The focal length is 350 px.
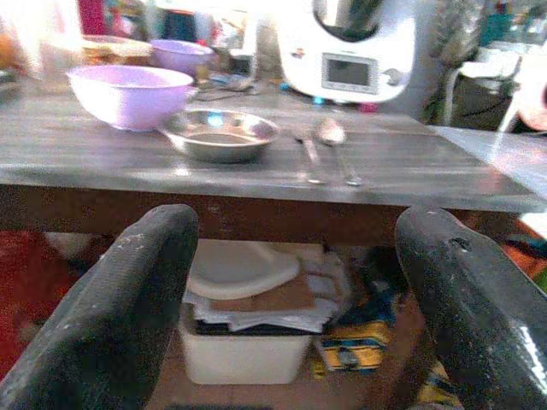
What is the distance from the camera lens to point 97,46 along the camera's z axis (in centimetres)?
60.0

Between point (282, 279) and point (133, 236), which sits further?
point (282, 279)

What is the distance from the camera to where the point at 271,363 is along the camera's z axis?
2.782 ft

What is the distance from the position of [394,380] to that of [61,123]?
2.128 feet

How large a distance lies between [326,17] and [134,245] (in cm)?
79.2

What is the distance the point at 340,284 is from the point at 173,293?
868 millimetres

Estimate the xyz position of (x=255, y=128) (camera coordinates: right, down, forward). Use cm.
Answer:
(-2.6, -9.7, 44.0)

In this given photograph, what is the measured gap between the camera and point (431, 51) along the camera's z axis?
91.4 centimetres

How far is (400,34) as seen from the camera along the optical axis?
29.13 inches

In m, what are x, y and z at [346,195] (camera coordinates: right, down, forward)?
(0.073, -0.010, 0.361)

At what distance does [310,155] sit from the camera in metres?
0.41

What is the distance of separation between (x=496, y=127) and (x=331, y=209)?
2.064 ft

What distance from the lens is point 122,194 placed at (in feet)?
1.09

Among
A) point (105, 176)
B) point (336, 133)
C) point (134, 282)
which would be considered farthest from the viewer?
point (336, 133)

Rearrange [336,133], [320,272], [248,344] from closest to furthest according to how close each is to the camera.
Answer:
1. [336,133]
2. [248,344]
3. [320,272]

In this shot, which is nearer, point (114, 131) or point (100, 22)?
point (114, 131)

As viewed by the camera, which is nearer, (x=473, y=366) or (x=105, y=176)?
(x=473, y=366)

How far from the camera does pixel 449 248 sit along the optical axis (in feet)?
0.24

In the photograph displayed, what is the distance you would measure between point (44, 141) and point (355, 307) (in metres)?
0.83

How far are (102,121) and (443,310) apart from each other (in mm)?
474

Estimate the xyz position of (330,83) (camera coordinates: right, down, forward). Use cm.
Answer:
(10.9, -24.6, 69.8)

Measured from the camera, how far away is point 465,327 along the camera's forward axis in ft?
0.21

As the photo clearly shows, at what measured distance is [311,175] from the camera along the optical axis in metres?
0.37
